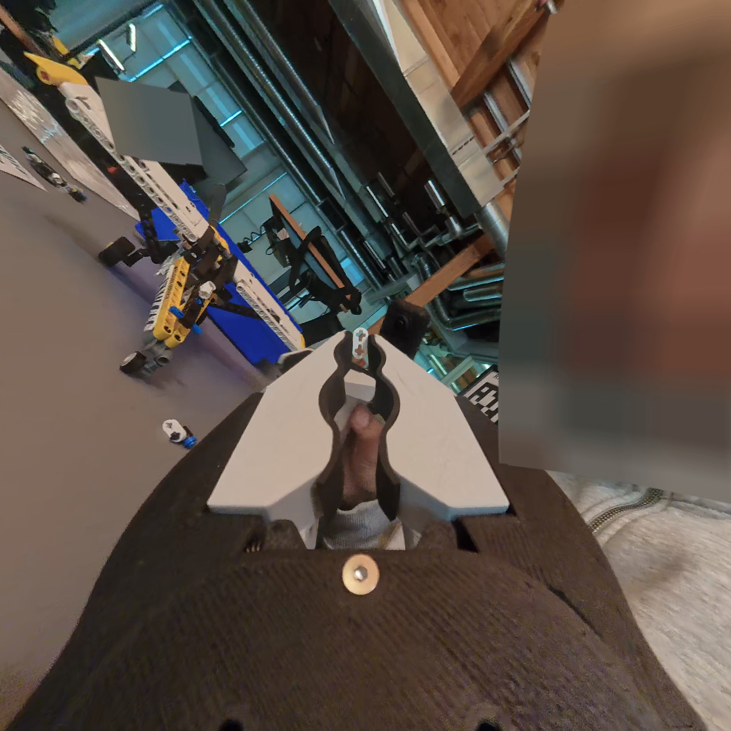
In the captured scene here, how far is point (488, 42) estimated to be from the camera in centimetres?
215.4

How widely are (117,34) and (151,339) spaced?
23.666ft

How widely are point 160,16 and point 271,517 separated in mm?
8125

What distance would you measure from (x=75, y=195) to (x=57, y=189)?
0.028m

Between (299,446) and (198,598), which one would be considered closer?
(198,598)

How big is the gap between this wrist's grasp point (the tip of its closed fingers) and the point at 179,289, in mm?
166

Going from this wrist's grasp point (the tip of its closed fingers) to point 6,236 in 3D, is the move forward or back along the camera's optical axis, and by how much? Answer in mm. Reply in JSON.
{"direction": "forward", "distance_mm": 39}

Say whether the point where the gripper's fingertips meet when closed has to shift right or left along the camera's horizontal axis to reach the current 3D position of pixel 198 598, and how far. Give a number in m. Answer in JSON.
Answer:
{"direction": "left", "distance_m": 0.026}

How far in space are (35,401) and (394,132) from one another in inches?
175.95

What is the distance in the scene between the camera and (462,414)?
0.088m

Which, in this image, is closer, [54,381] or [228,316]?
[54,381]

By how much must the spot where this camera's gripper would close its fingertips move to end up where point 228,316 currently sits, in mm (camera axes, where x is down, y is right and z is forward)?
(-65, -219, 339)

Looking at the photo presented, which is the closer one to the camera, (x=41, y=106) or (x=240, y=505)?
(x=240, y=505)

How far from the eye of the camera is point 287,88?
4352 mm

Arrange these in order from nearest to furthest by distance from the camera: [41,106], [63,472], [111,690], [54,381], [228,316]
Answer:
[111,690]
[63,472]
[54,381]
[228,316]
[41,106]

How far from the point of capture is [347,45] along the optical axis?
3.274 meters

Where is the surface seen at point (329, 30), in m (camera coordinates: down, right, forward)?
(-3.663, -0.389, 3.355)

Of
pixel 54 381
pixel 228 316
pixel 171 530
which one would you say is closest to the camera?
pixel 171 530

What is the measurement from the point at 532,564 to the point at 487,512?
11 mm

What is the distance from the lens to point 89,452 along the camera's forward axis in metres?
0.132

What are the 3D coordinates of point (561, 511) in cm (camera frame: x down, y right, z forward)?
(3.0, 4.1, 6.4)

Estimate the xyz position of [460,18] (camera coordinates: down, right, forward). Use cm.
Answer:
(-289.0, 78.7, 255.1)

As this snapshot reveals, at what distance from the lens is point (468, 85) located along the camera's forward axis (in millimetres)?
2474

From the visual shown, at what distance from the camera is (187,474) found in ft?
0.231

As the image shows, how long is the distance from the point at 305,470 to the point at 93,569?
9.3 centimetres

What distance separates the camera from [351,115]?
404.5cm

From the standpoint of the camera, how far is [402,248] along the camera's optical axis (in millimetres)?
4874
